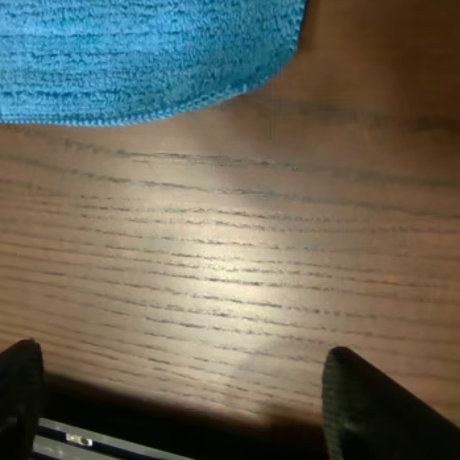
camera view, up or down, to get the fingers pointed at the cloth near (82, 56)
up
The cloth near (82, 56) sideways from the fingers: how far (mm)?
36 millimeters left
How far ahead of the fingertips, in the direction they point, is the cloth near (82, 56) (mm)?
91 millimeters
